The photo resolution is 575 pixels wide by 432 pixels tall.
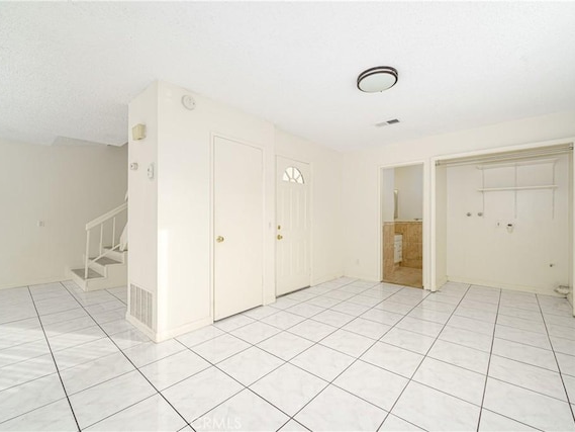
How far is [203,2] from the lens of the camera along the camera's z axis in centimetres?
162

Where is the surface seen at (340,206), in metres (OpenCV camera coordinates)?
(1.15, -0.20, 5.36)

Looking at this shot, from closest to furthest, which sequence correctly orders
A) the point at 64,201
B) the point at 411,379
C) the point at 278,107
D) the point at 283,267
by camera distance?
the point at 411,379, the point at 278,107, the point at 283,267, the point at 64,201

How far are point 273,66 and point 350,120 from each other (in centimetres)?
169

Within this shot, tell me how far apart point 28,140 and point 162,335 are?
190 inches

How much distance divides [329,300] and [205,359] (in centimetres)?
211

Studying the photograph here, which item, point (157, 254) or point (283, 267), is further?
point (283, 267)

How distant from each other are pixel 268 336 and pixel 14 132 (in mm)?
5336

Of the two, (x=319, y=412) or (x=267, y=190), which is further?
(x=267, y=190)

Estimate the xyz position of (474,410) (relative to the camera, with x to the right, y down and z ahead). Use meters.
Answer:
(1.21, 1.26, 1.58)

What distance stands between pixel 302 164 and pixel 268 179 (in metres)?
1.01

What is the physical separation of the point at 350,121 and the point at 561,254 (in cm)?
389

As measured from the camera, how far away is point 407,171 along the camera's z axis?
703 centimetres

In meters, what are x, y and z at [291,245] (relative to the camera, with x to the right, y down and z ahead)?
(0.07, 0.50, 4.26)

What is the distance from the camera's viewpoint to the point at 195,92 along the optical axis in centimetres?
282

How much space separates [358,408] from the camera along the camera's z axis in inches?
63.6

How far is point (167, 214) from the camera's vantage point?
103 inches

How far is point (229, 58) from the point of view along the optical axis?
2.19 meters

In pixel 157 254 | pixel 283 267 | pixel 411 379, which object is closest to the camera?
pixel 411 379

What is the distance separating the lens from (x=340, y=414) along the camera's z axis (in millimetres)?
1568

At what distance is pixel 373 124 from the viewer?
3.77m

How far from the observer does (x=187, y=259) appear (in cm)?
277

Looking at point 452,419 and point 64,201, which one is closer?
point 452,419
